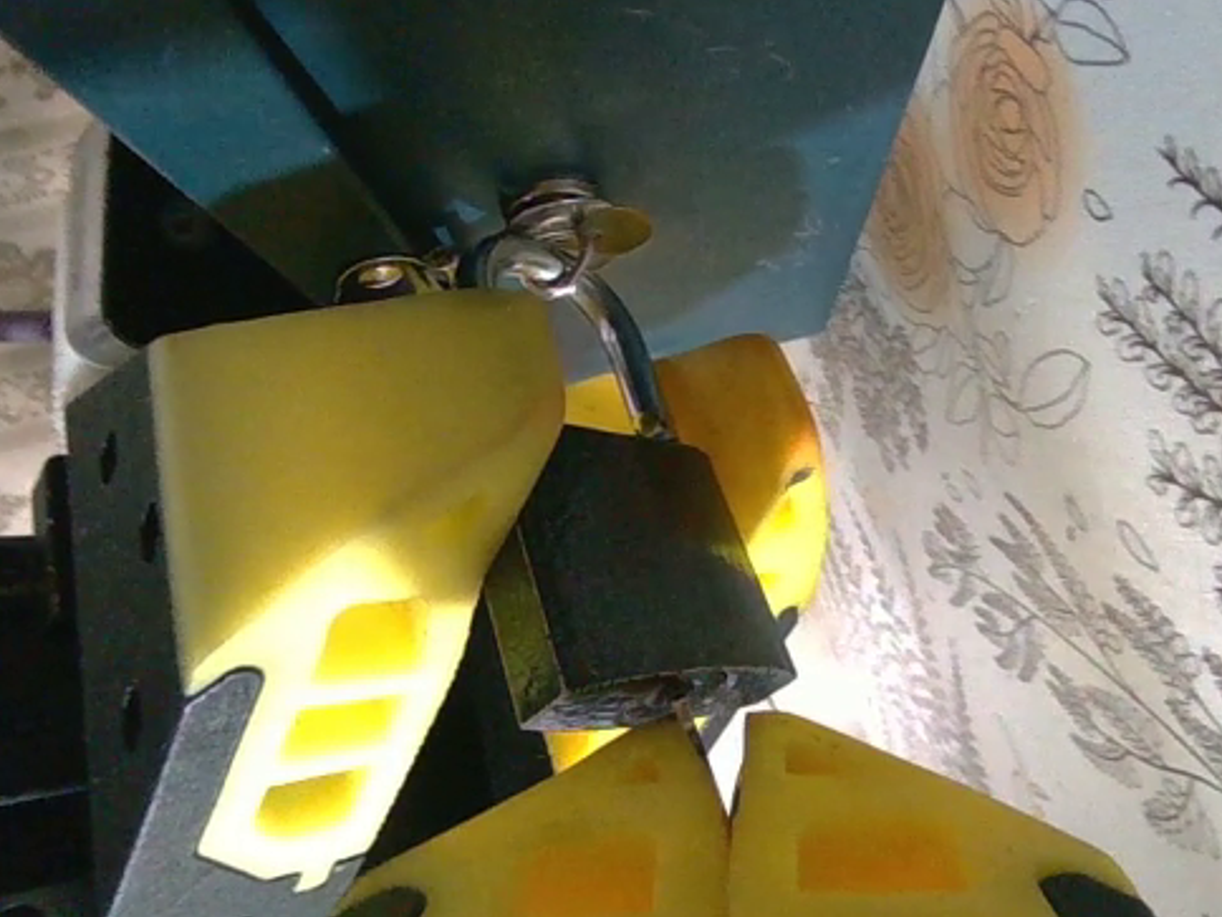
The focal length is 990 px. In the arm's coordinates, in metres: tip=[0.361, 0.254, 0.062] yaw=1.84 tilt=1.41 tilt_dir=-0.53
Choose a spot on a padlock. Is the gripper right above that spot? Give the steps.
Padlock: at (634, 620)
Spot straight below the gripper: (729, 766)
Offset right in the picture ≈ -0.014 m
Offset up in the picture ≈ 0.010 m
Picture right, in the arm's axes = (cos(yaw), sin(yaw)) = (cos(1.84), sin(1.84)) = (-0.266, 0.964)
Picture up, in the arm's axes = (-sin(yaw), cos(yaw)) = (-0.964, -0.266)
Move = offset right * picture right + offset up * picture up = -0.014 * (-0.266, 0.964) + 0.010 * (-0.964, -0.266) = (-0.006, -0.016) m
Goal = tip + move = (0.361, 0.254) + (-0.006, -0.016) = (0.355, 0.238) m
Length of the move = sqrt((-0.006)^2 + (-0.016)^2) = 0.017 m
Lined up (within 0.02 m)? 0.017 < 0.02, so yes
